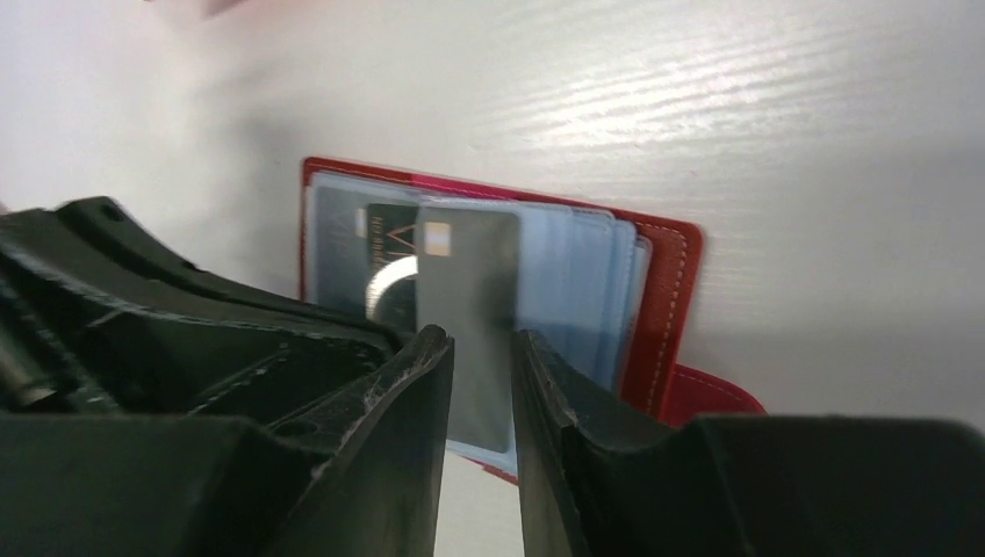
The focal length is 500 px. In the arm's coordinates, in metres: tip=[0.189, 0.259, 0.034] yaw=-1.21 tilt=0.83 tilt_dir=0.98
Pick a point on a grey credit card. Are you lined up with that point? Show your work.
Grey credit card: pixel (466, 238)
Where the gripper would land, going straight down: (502, 326)
Error right in the picture ≈ -0.014 m
Error up in the picture ≈ 0.027 m
Picture right, in the arm's axes = (cos(yaw), sin(yaw)) = (cos(-1.21), sin(-1.21)) = (0.353, -0.936)
Picture up, in the arm's axes = (-sin(yaw), cos(yaw)) = (0.936, 0.353)
Move = error right × picture right + error up × picture up = -0.014 × (0.353, -0.936) + 0.027 × (0.936, 0.353) = (0.020, 0.023) m
Goal = tip + move = (0.189, 0.259) + (0.020, 0.023) = (0.209, 0.282) m
Distance to move = √(0.020² + 0.023²) = 0.030 m
Lined up (within 0.02 m)? 0.030 ≥ 0.02, so no
